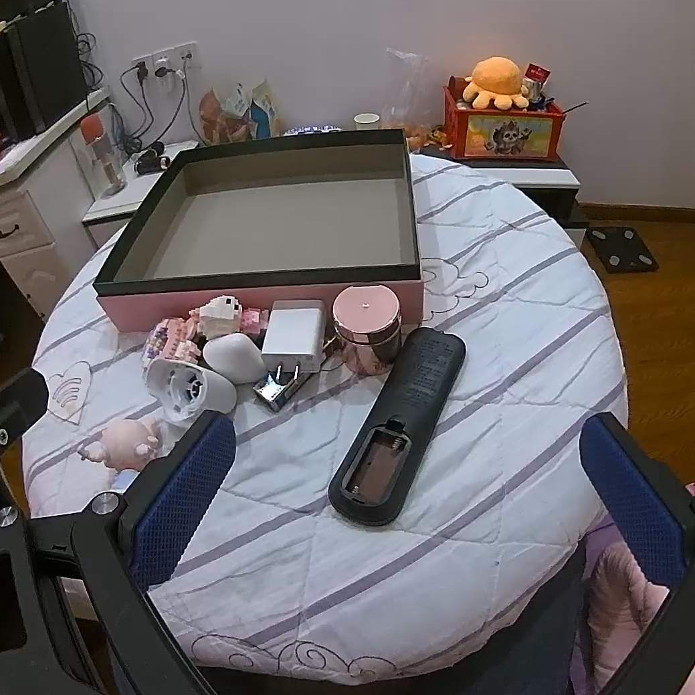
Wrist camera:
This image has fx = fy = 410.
- the black remote near (373, 479) span across: 41 mm
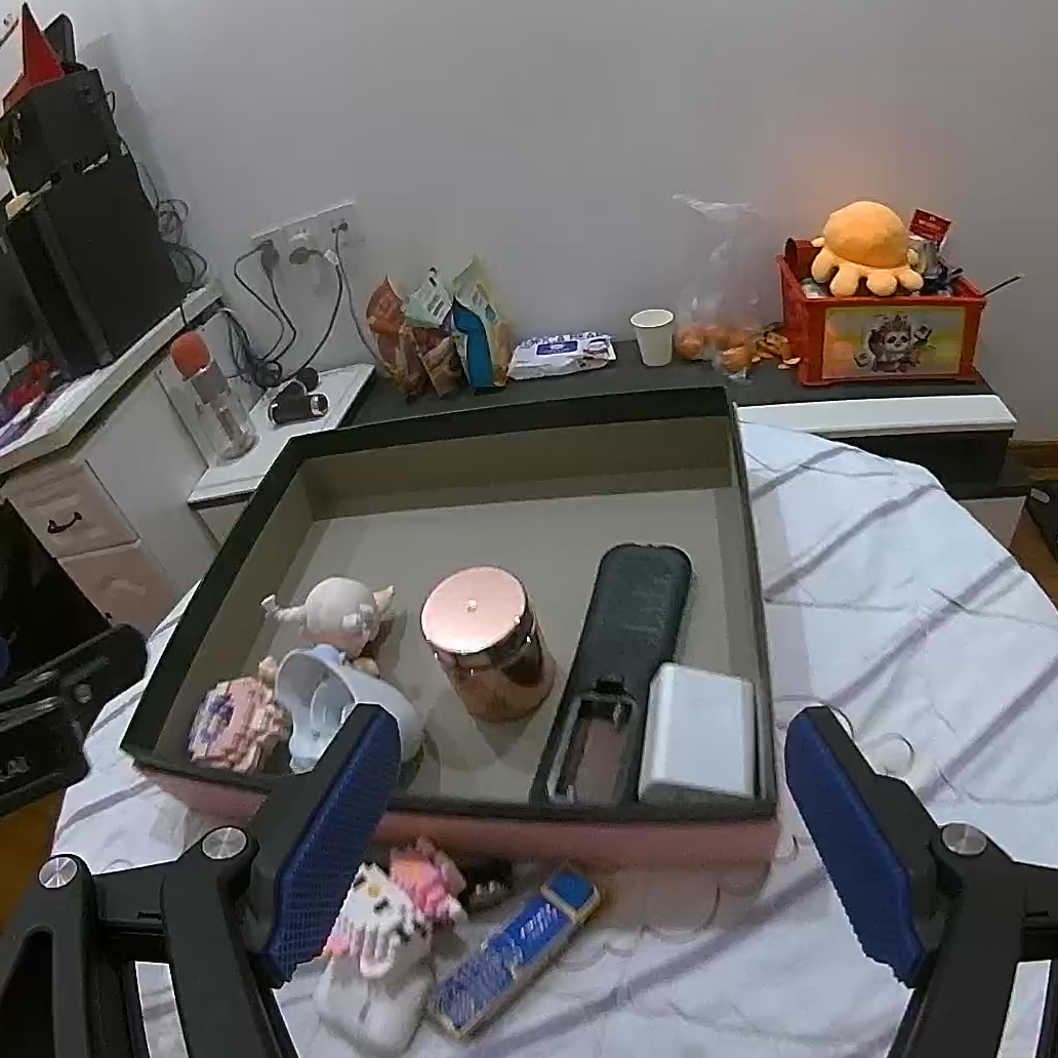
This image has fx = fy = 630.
- the rose-gold canister near (478, 620) span across: 40 mm
